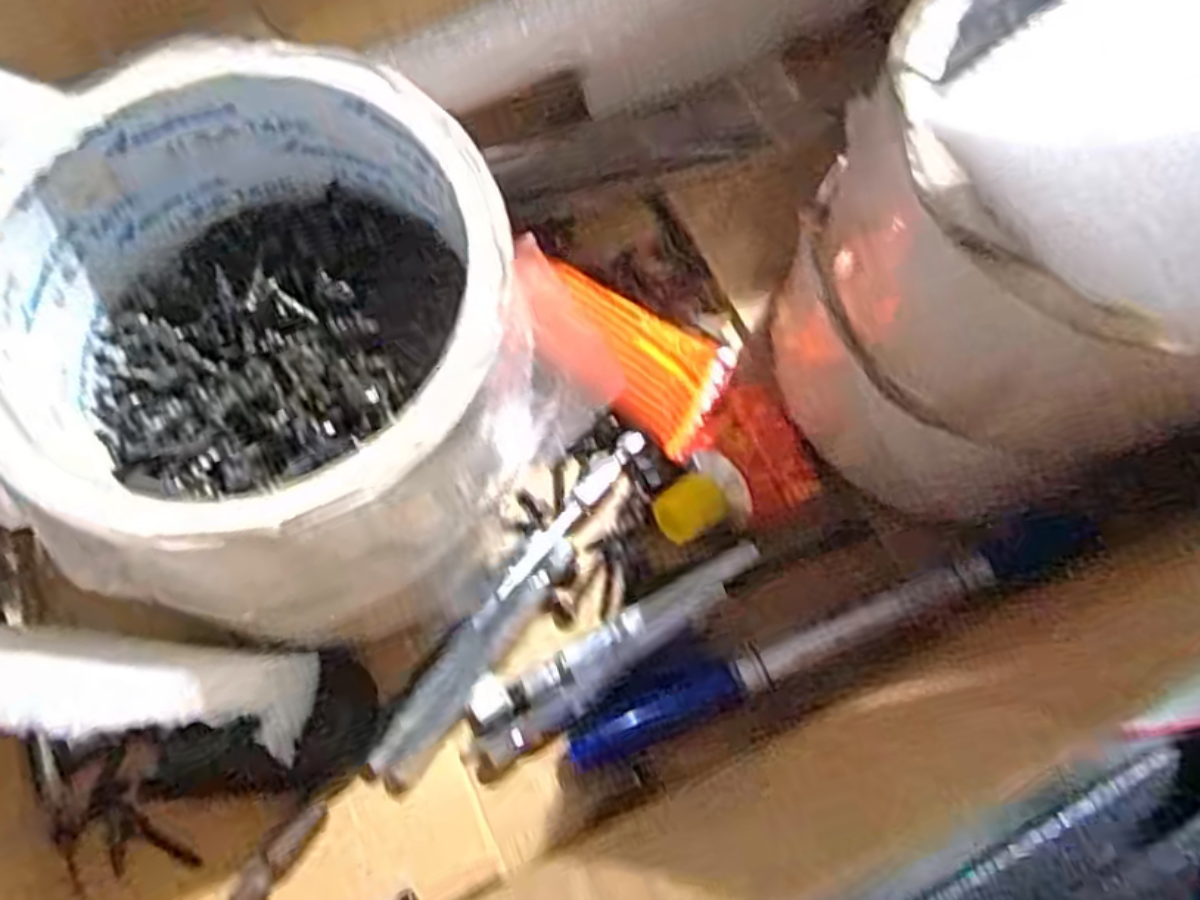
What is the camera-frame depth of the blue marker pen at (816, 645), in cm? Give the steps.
Opposite edges: (567, 748), (1085, 521)
Real size parallel to the image plane ~ 12.4 cm
Apparent size = sqrt((1085 - 567)**2 + (748 - 521)**2) = 566 px
Focal length ~ 970 px
Distance = focal length * real size / apparent size = 970 * 12.4 / 566 = 21.3 cm
